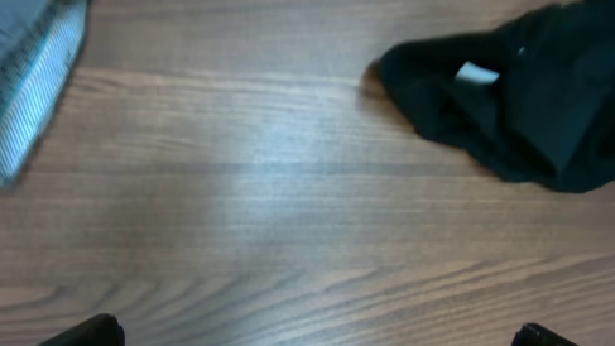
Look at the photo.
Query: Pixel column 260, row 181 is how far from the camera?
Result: 33.6 cm
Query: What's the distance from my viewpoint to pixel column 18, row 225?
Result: 30.0 cm
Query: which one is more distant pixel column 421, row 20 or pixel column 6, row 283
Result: pixel column 421, row 20
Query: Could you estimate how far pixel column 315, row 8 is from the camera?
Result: 34.9 cm
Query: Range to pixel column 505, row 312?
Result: 38.0 cm
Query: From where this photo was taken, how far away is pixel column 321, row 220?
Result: 34.6 cm
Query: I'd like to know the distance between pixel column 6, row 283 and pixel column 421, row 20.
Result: 39.2 cm
